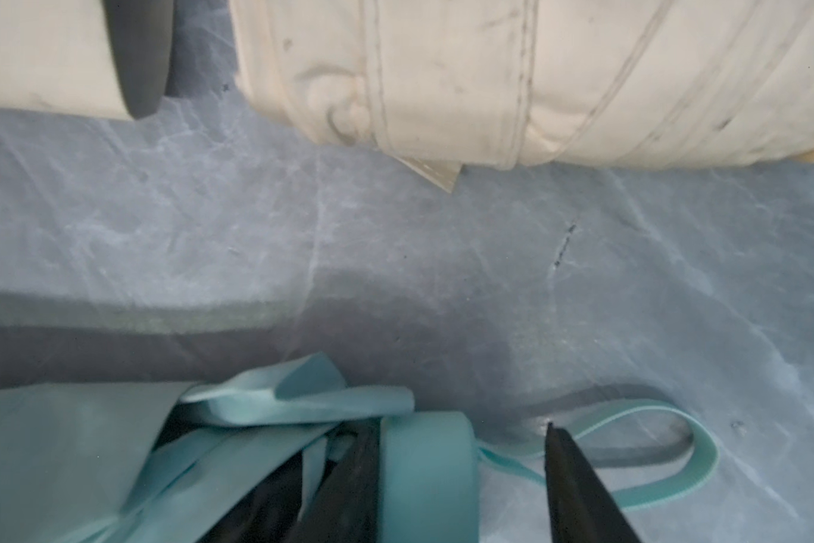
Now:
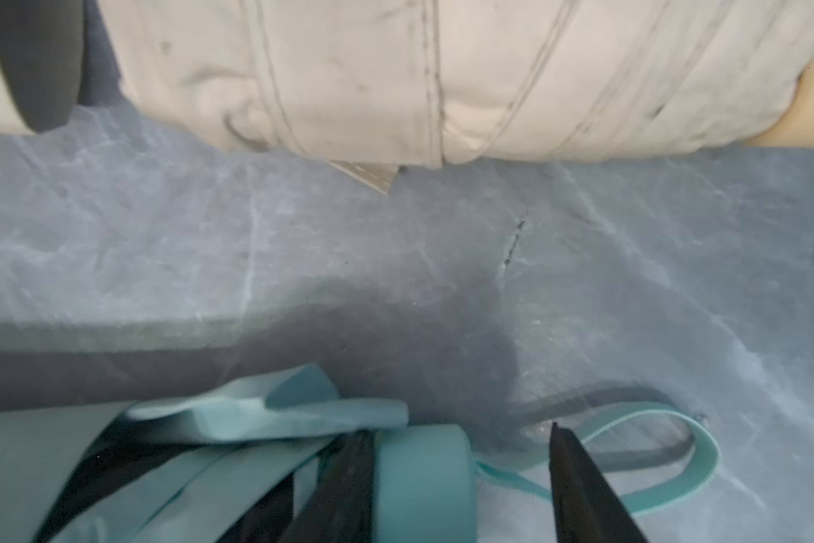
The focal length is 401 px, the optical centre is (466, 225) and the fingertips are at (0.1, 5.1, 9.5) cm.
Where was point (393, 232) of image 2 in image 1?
[450, 229]
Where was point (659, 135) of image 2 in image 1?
[722, 147]
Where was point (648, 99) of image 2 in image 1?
[717, 112]
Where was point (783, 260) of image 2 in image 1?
out of view
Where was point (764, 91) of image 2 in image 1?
out of view
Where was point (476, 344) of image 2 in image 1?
[524, 342]
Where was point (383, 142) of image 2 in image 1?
[468, 141]
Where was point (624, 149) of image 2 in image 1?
[687, 158]
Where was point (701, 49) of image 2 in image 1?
[771, 67]
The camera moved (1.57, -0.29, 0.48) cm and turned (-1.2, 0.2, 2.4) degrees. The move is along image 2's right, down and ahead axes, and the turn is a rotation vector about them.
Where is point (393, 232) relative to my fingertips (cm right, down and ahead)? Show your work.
Match in image 1: (450, 229)
Lens distortion: small
With the camera's turn undone = (450, 229) rotated by (1.2, -0.2, -2.4) degrees = (449, 221)
Shift in x = 449 − 393 = 56 px
Pixels from centre = 449 − 466 = -17 px
Depth = (focal length × move right − pixels from centre × move ahead) / shift = (401 × 1.57 − (-17) × 0.48) / 56 = (629.57 − (-8.16)) / 56 = 637.73 / 56 = 11.4 cm
Right of the camera = (x − centre x) × depth / focal length = (393 − 466) × 11.4 / 401 = -2.1 cm
Down from the camera = (y − centre y) × depth / focal length = (232 − 225) × 11.4 / 401 = 0.2 cm
From the fingertips = (right, down, depth) − fingertips = (-2.1, 0.2, 11.4) − (0.1, 5.1, 9.5) = (-2.2, -4.9, 1.9) cm
Between the fingers? no
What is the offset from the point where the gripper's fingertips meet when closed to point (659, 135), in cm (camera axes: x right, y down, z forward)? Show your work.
Match in image 1: (722, 147)
Lens distortion: small
With the camera's turn undone = (722, 147) rotated by (1.2, -0.2, -2.4) degrees = (718, 128)
Shift in x = 718 − 659 = 59 px
Pixels from centre = 718 − 466 = 252 px
Depth = (focal length × move right − pixels from centre × move ahead) / shift = (401 × 1.57 − 252 × 0.48) / 59 = (629.57 − 120.96) / 59 = 508.61 / 59 = 8.6 cm
Right of the camera = (x − centre x) × depth / focal length = (659 − 466) × 8.6 / 401 = 4.1 cm
Down from the camera = (y − centre y) × depth / focal length = (135 − 225) × 8.6 / 401 = -1.9 cm
From the fingertips = (right, down, depth) − fingertips = (4.1, -1.9, 8.6) − (0.1, 5.1, 9.5) = (4.0, -7.0, -0.9) cm
Between the fingers? no
